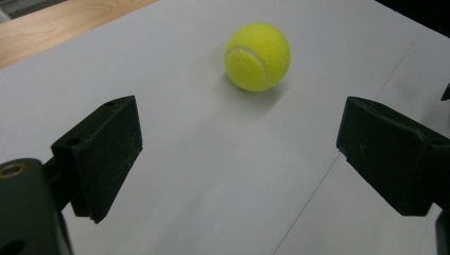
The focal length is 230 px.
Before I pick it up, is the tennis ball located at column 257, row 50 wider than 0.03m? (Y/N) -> Y
